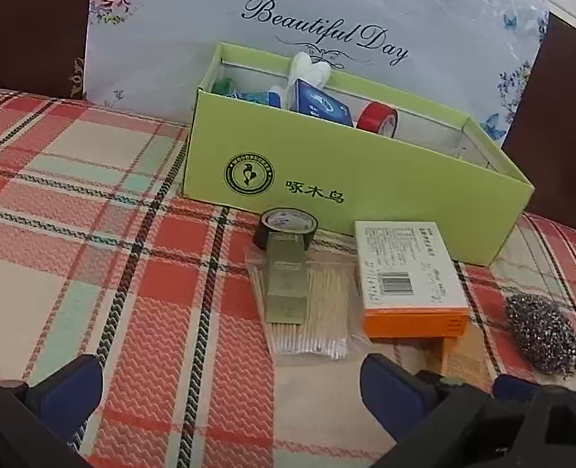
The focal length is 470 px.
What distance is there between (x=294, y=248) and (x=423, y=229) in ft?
0.379

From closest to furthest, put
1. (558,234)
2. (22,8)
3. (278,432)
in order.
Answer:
1. (278,432)
2. (22,8)
3. (558,234)

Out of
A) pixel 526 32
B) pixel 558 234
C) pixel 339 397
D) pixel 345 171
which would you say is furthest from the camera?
pixel 558 234

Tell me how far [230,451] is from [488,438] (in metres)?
0.147

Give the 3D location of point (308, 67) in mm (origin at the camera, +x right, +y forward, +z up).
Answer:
(22, 419, 157)

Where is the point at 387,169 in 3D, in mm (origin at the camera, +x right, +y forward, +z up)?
(73, 334, 47)

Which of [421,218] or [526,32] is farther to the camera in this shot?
[526,32]

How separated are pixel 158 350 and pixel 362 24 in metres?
0.366

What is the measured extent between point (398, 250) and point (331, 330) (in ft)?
0.282

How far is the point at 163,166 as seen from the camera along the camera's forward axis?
0.375 meters

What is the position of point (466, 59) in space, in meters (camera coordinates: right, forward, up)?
(0.196, 0.453, 0.187)

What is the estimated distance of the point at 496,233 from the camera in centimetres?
37.1

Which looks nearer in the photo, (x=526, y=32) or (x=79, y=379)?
(x=79, y=379)

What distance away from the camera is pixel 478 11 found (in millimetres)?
423

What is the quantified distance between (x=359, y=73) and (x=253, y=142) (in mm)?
200

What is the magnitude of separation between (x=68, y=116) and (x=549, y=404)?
450 millimetres

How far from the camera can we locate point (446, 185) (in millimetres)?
342

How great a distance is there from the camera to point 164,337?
24.0 centimetres

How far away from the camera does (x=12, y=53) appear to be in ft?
1.383

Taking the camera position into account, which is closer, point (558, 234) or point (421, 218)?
point (421, 218)

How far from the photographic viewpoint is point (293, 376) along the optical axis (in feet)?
0.801

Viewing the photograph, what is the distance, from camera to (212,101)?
0.987 feet

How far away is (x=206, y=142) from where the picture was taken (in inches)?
12.53
